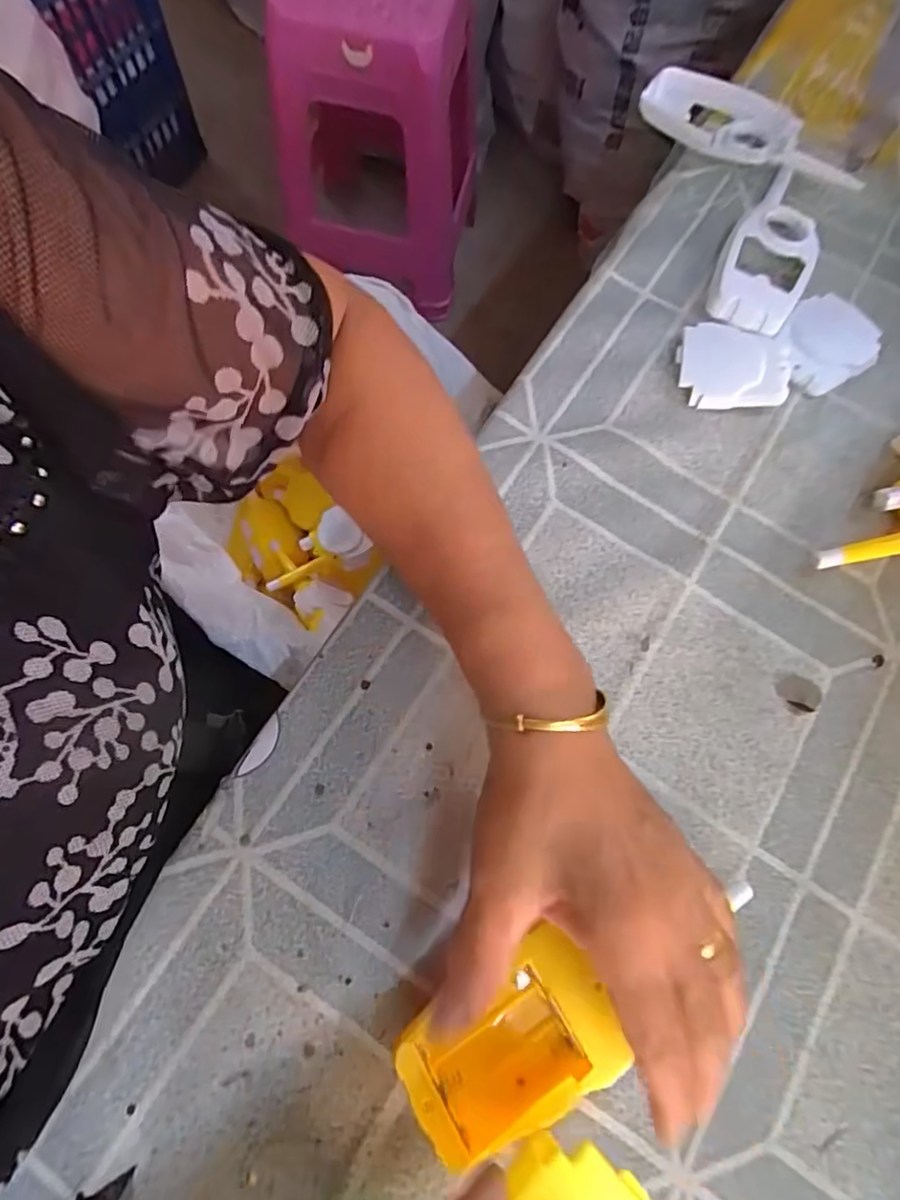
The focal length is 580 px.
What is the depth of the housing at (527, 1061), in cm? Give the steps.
Edges: (414, 1115), (603, 986)
Actual size: about 9.3 cm
Size in the image = sqrt((603 - 414)^2 + (1115 - 986)^2) = 229 px
Distance = focal length * actual size / size in the image = 580 * 9.3 / 229 = 23.6 cm
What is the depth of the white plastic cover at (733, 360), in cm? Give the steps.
Edges: (678, 366), (791, 366)
Actual size: about 6.8 cm
Size in the image = 791 - 678 = 113 px
Distance = focal length * actual size / size in the image = 580 * 6.8 / 113 = 34.9 cm
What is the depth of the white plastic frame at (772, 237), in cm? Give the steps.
Edges: (789, 168), (721, 323)
Actual size: about 10.6 cm
Size in the image = sqrt((789 - 721)^2 + (323 - 168)^2) = 169 px
Distance = focal length * actual size / size in the image = 580 * 10.6 / 169 = 36.4 cm
